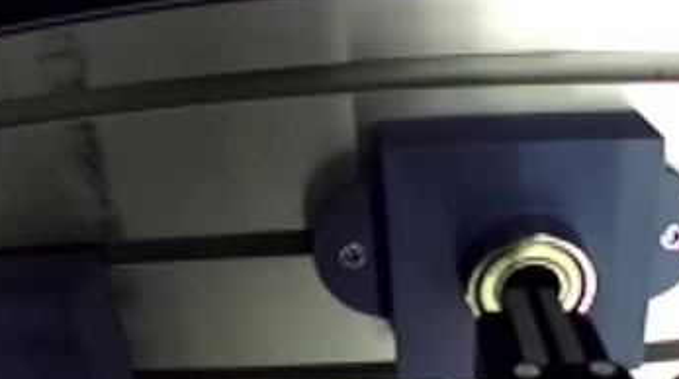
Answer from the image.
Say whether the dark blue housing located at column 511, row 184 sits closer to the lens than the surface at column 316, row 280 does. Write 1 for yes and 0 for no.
1
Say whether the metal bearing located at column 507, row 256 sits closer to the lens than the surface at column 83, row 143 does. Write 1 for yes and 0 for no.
1
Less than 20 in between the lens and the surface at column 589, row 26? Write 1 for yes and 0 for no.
1
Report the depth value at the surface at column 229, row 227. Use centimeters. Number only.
22.7
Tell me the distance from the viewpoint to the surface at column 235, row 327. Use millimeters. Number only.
241
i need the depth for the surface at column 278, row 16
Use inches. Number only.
7.9
